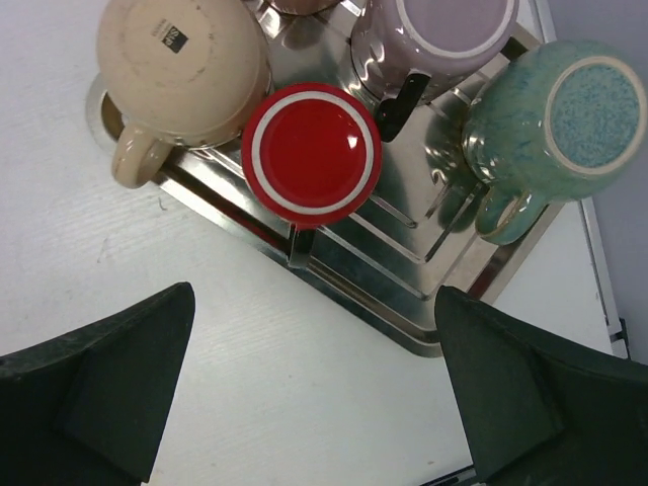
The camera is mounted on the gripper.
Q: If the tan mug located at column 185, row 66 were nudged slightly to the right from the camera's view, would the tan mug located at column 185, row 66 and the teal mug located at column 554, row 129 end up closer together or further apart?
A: closer together
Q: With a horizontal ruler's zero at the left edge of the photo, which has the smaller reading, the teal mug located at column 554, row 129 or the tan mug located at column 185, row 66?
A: the tan mug
